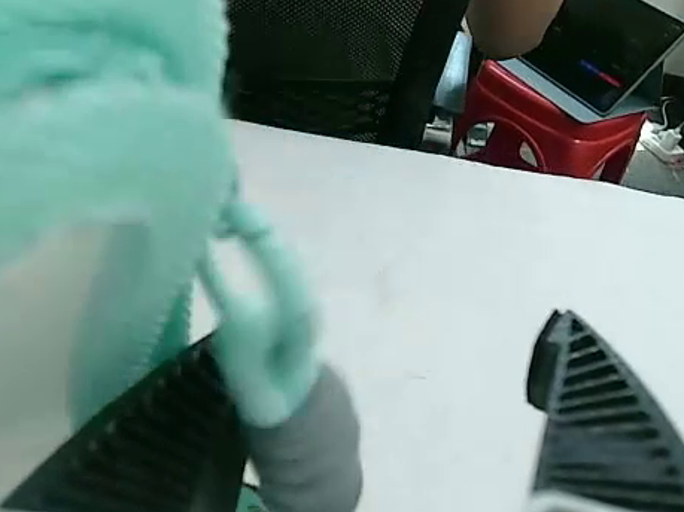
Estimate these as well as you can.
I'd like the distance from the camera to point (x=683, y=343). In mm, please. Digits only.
332
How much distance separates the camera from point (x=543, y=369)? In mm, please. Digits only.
118
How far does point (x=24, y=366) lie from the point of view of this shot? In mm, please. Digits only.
257
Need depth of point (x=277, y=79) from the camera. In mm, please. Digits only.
575
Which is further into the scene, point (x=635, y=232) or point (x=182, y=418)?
point (x=635, y=232)
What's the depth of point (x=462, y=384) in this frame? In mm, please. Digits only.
286
